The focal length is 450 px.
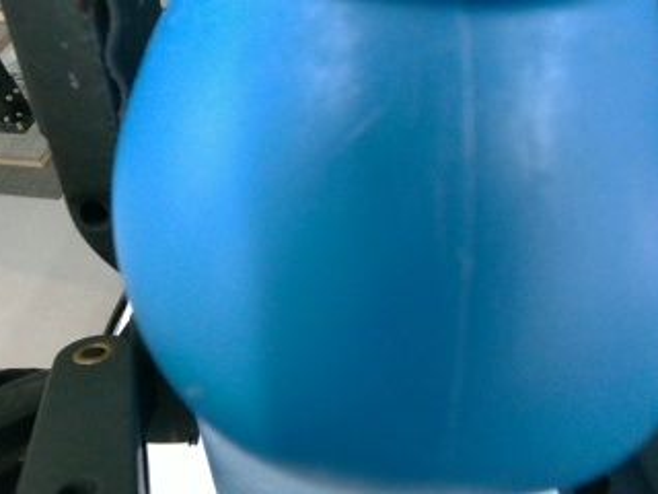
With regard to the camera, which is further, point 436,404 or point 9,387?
point 9,387

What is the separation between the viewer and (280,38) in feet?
0.17

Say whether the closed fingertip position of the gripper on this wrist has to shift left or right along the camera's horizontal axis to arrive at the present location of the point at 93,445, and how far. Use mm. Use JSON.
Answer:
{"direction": "left", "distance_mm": 32}

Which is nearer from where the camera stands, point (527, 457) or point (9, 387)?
point (527, 457)

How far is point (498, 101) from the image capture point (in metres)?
0.05

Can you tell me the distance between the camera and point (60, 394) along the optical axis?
0.228ft

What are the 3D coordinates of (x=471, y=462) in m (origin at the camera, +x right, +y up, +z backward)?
(0.019, -0.029, -0.063)

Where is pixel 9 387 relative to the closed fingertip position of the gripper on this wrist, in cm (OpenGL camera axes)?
(-25.5, -10.7, -22.1)

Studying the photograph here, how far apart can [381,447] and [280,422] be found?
1.4 cm

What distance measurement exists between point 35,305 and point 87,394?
3.722ft

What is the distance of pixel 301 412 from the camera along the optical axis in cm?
6.1

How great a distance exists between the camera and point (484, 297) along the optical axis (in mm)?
55

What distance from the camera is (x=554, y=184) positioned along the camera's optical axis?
0.05 m

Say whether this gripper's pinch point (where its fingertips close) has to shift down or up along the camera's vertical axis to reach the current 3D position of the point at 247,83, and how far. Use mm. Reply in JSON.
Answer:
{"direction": "up", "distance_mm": 25}

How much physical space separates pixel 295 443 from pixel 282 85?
48mm

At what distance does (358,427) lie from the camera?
6.1 cm

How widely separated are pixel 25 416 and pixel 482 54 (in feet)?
1.26

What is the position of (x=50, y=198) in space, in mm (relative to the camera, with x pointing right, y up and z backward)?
(-798, 139, -1208)

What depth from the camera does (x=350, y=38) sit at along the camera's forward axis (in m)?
0.05

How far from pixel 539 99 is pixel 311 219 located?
0.03 m

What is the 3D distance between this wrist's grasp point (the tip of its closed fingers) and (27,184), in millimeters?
1450

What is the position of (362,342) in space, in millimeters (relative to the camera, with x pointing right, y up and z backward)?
(4, -12, -57)

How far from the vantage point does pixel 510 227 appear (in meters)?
0.05
